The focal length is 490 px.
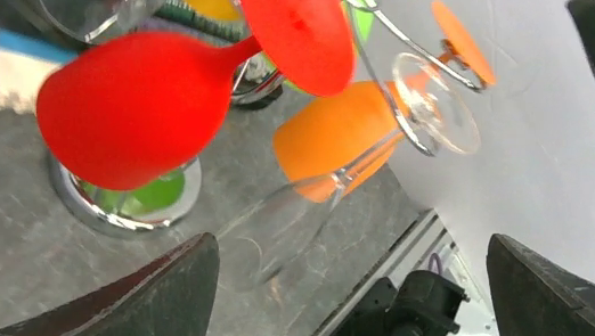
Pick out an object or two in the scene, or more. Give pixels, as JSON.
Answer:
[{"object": "red wine glass", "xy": [137, 105]}]

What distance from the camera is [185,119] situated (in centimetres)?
26.1

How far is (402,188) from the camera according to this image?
2.691ft

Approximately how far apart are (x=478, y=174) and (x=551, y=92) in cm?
17.6

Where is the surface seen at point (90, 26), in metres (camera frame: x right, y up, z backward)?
(-0.132, 0.091, -0.339)

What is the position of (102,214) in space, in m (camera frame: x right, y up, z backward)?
(-0.175, -0.043, -0.470)

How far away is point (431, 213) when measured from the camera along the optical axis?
84.2cm

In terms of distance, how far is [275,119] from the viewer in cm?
68.8

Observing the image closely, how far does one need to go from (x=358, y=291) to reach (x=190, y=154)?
1.427 feet

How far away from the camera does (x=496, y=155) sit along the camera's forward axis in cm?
74.5

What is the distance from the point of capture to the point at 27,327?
89mm

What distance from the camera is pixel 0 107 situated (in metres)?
0.468

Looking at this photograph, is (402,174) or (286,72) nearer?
(286,72)

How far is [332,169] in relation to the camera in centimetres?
39.0

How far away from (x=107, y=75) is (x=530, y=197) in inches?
26.22

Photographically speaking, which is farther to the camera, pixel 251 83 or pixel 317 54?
pixel 251 83

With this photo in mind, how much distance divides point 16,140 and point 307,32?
1.141 ft

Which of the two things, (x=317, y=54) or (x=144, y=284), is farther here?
(x=317, y=54)
